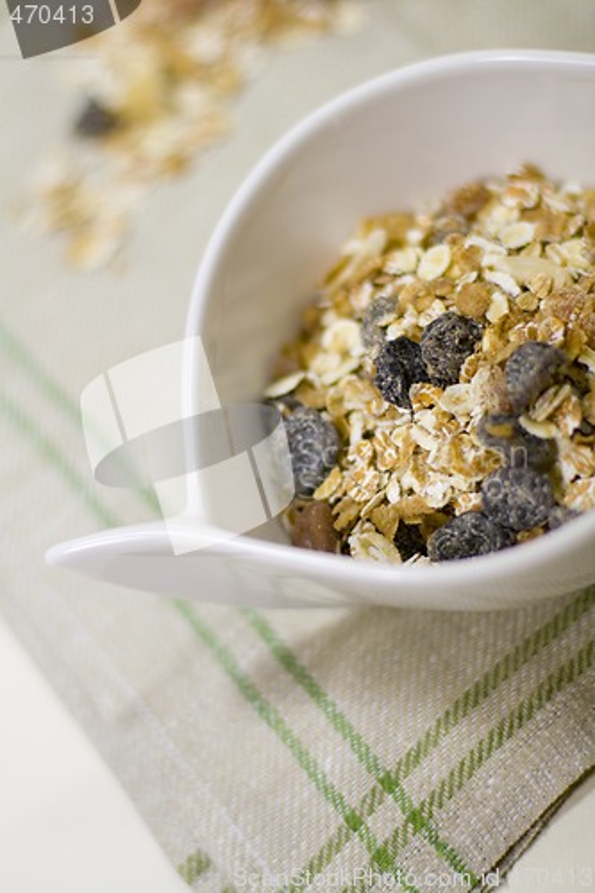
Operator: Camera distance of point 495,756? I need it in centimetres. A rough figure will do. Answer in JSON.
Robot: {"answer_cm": 24}
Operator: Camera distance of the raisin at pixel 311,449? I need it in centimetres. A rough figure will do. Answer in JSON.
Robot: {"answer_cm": 24}
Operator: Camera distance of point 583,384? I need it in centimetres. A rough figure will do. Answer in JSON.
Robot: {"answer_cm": 22}
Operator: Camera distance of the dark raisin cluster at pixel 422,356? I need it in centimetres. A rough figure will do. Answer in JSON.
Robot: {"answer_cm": 23}
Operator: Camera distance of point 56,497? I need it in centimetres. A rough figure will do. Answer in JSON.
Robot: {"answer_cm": 28}
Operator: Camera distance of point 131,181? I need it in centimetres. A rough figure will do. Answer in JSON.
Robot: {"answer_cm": 31}
